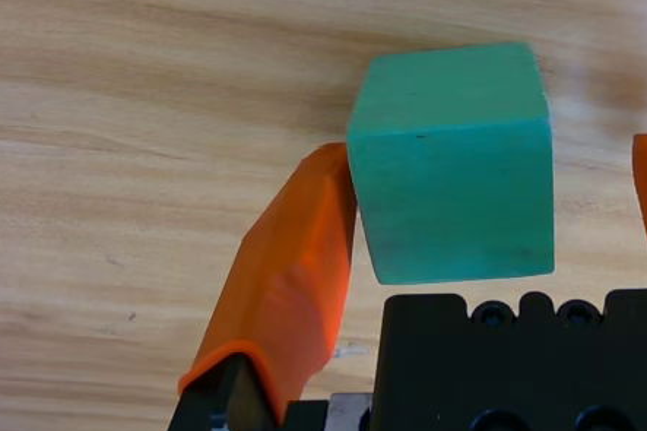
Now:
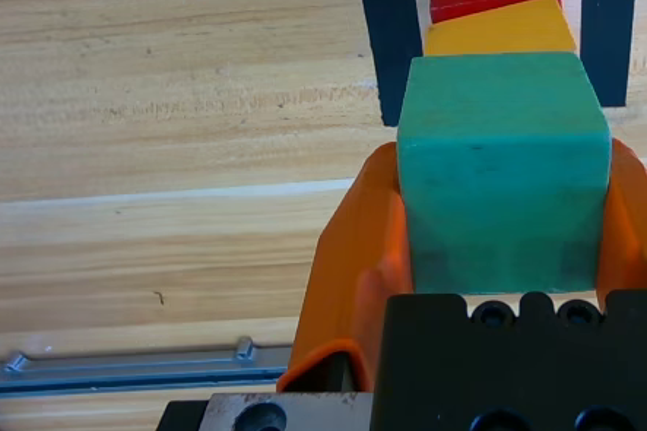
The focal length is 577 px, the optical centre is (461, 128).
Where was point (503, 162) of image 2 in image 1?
moved
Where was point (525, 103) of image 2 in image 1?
moved
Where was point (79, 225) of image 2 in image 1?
out of view
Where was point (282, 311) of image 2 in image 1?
out of view
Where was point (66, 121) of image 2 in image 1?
out of view
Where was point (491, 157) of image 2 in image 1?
moved
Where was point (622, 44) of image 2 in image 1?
out of view
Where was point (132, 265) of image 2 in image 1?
out of view
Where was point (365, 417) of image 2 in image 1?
on the gripper
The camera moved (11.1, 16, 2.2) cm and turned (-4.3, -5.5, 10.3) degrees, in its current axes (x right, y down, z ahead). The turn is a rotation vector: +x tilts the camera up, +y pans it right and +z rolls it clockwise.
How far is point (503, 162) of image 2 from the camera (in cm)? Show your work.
Same point in image 1: it moved, so can't triangulate
Depth by eye ≈ 10.9 cm
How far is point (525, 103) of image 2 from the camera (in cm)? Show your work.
Same point in image 1: it moved, so can't triangulate
Depth by eye ≈ 11.6 cm
